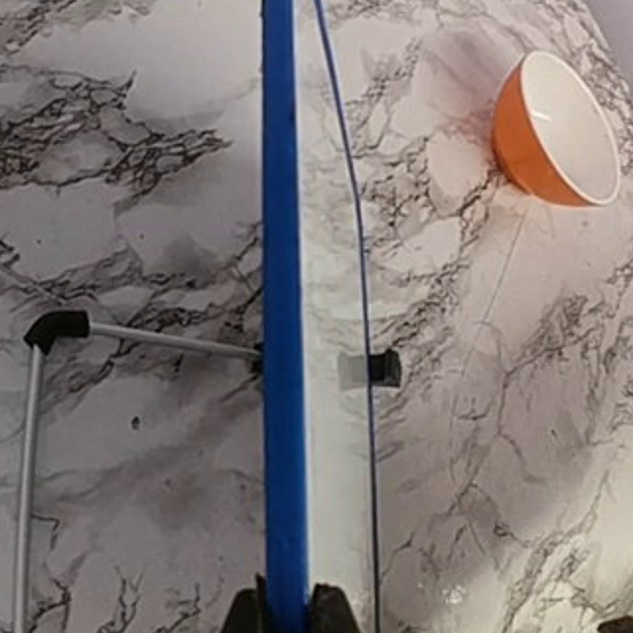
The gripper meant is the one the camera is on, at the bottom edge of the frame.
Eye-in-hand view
The orange bowl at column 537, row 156 lies to the gripper's right.
From where the picture was taken, the orange bowl is about 39.6cm away.
